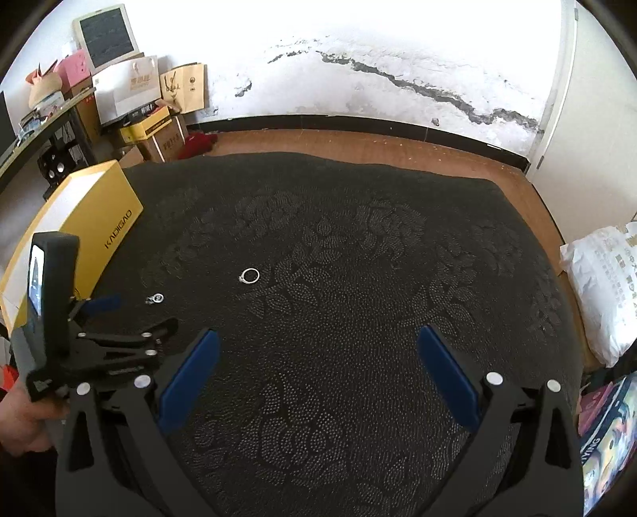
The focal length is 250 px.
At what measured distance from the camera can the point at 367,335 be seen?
213 mm

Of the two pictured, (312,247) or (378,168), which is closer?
(312,247)

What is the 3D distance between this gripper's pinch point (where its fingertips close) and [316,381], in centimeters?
8.9

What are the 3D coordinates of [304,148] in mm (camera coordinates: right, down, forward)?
(-90, -625, 1257)

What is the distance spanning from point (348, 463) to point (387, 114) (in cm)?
155.0

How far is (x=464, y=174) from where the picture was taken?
1124mm

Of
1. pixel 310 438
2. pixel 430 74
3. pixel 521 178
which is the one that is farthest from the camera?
pixel 521 178

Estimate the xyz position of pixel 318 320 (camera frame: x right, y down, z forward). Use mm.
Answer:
(-2, 55, 223)

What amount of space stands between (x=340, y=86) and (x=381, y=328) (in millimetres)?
1416

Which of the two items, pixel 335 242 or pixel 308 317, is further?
pixel 335 242

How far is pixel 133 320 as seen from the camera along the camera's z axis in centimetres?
21.8

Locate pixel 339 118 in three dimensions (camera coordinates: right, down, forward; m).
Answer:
(0.110, -0.871, 1.314)

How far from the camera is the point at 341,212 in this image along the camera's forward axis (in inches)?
12.05

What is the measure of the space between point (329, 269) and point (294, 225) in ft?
0.252

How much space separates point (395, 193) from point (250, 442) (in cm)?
34.3

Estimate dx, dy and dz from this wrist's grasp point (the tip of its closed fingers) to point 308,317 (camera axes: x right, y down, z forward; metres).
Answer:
(-0.013, 0.016, 0.096)

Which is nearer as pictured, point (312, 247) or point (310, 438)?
point (310, 438)

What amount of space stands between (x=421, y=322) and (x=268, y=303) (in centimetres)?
15.1

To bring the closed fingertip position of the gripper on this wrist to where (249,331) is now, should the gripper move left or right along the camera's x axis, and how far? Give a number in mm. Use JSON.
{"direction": "left", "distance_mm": 68}

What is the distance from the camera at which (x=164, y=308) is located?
0.229 m

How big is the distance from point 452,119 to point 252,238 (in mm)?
1482

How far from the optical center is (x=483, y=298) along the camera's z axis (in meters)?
0.227

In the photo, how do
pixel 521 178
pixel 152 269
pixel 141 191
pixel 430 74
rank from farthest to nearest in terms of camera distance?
pixel 521 178, pixel 430 74, pixel 141 191, pixel 152 269

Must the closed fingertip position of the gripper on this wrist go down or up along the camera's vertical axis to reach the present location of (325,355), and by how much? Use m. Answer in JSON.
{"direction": "down", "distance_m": 0.046}

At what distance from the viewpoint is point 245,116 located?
1374mm

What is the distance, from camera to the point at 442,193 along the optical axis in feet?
1.092

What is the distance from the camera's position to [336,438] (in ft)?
0.523
